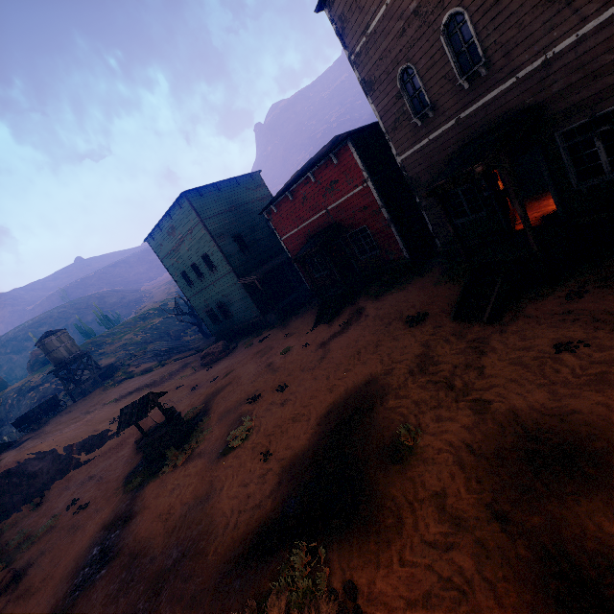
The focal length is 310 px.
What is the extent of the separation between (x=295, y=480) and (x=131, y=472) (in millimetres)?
9385

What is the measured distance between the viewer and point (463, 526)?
4.22 m

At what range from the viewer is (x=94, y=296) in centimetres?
7425

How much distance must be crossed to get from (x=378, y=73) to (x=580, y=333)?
1043 centimetres

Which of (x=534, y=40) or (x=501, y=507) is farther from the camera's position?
(x=534, y=40)

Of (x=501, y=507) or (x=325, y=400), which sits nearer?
(x=501, y=507)

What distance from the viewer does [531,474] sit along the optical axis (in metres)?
4.33

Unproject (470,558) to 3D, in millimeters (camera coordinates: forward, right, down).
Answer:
(3875, 2065, 3179)

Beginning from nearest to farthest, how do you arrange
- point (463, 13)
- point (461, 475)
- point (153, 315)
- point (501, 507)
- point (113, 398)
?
point (501, 507) < point (461, 475) < point (463, 13) < point (113, 398) < point (153, 315)

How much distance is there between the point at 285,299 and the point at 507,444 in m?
20.0

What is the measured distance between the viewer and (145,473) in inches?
458

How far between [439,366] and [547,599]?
472 cm

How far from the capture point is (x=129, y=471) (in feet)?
41.6

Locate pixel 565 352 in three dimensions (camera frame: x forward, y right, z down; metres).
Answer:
(5.89, 4.96, 0.87)

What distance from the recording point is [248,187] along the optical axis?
2541 centimetres

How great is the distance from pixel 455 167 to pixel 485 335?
4700 mm

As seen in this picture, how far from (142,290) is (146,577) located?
82097 millimetres

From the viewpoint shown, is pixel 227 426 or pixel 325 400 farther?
pixel 227 426

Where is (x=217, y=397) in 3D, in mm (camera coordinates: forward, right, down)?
(14898, -4353, 4400)

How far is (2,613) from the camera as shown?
8461 mm

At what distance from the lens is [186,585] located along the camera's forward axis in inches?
230

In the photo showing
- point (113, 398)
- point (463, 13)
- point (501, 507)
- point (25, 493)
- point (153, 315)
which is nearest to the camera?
point (501, 507)

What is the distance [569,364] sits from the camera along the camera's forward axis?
5.61m
